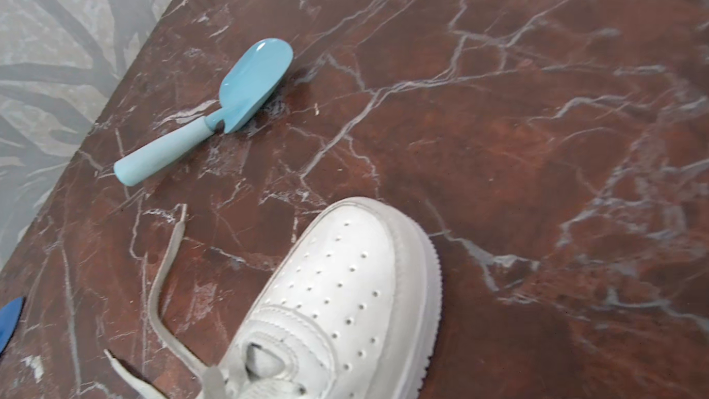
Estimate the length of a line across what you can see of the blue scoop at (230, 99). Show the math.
True size ~ 19.7 cm
Edge pixels: (130, 185), (291, 48)
Apparent size = sqrt((291 - 130)**2 + (185 - 48)**2) = 211 px
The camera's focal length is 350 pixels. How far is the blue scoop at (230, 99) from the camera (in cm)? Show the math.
Distance from the camera = focal length * true size / apparent size = 350 * 19.7 / 211 = 32.7 cm
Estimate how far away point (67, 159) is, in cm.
54.5
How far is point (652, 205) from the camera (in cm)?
14.9
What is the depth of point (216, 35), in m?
0.412
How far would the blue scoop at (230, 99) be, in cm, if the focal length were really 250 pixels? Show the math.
Distance from the camera = focal length * true size / apparent size = 250 * 19.7 / 211 = 23.3 cm
